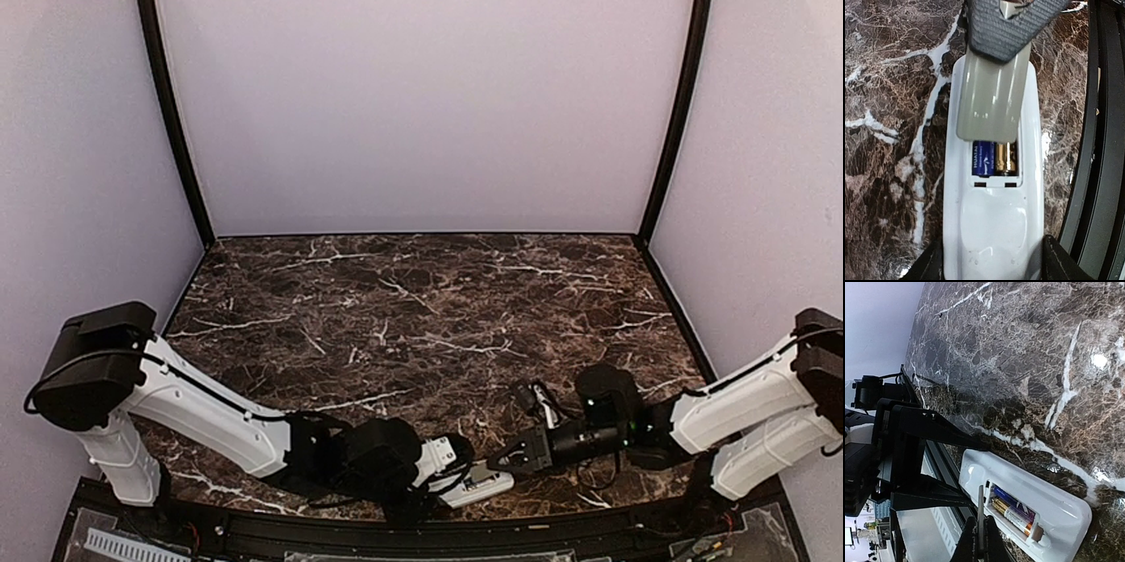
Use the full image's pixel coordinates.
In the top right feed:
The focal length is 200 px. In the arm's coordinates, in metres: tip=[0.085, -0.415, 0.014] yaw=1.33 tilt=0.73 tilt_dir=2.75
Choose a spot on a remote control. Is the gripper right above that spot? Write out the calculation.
Remote control: at (994, 221)
Where the gripper would land: (993, 246)
Error right in the picture ≈ -0.001 m
Error up in the picture ≈ 0.014 m
Picture right, in the arm's axes = (cos(yaw), sin(yaw)) = (cos(1.33), sin(1.33)) = (0.238, 0.971)
Picture up, in the arm's axes = (-sin(yaw), cos(yaw)) = (-0.971, 0.238)
Move = error right × picture right + error up × picture up = -0.001 × (0.238, 0.971) + 0.014 × (-0.971, 0.238) = (-0.014, 0.002) m
New position = tip + move = (0.085, -0.415) + (-0.014, 0.002) = (0.071, -0.413) m
Length of the move = √((-0.014)² + 0.002²) = 0.014 m
Lined up (within 0.02 m)? 0.014 < 0.02, so yes
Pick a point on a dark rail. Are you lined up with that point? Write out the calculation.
Dark rail: at (1099, 146)
Where the gripper would land: (993, 246)
Error right in the picture ≈ 0.075 m
Error up in the picture ≈ 0.055 m
Picture right, in the arm's axes = (cos(yaw), sin(yaw)) = (cos(1.33), sin(1.33)) = (0.238, 0.971)
Picture up, in the arm's axes = (-sin(yaw), cos(yaw)) = (-0.971, 0.238)
Move = error right × picture right + error up × picture up = 0.075 × (0.238, 0.971) + 0.055 × (-0.971, 0.238) = (-0.036, 0.086) m
New position = tip + move = (0.085, -0.415) + (-0.036, 0.086) = (0.049, -0.329) m
Length of the move = √((-0.036)² + 0.086²) = 0.093 m
Lined up (within 0.02 m)? 0.093 ≥ 0.02, so no
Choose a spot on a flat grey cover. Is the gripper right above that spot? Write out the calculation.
Flat grey cover: at (991, 99)
Where the gripper would land: (993, 246)
Error right in the picture ≈ -0.006 m
Error up in the picture ≈ 0.057 m
Picture right, in the arm's axes = (cos(yaw), sin(yaw)) = (cos(1.33), sin(1.33)) = (0.238, 0.971)
Picture up, in the arm's axes = (-sin(yaw), cos(yaw)) = (-0.971, 0.238)
Move = error right × picture right + error up × picture up = -0.006 × (0.238, 0.971) + 0.057 × (-0.971, 0.238) = (-0.057, 0.008) m
New position = tip + move = (0.085, -0.415) + (-0.057, 0.008) = (0.028, -0.407) m
Length of the move = √((-0.057)² + 0.008²) = 0.058 m
Lined up (within 0.02 m)? 0.058 ≥ 0.02, so no
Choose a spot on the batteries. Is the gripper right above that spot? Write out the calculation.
Batteries: at (994, 158)
Where the gripper would land: (993, 246)
Error right in the picture ≈ -0.001 m
Error up in the picture ≈ 0.043 m
Picture right, in the arm's axes = (cos(yaw), sin(yaw)) = (cos(1.33), sin(1.33)) = (0.238, 0.971)
Picture up, in the arm's axes = (-sin(yaw), cos(yaw)) = (-0.971, 0.238)
Move = error right × picture right + error up × picture up = -0.001 × (0.238, 0.971) + 0.043 × (-0.971, 0.238) = (-0.042, 0.009) m
New position = tip + move = (0.085, -0.415) + (-0.042, 0.009) = (0.043, -0.406) m
Length of the move = √((-0.042)² + 0.009²) = 0.043 m
Lined up (within 0.02 m)? 0.043 ≥ 0.02, so no
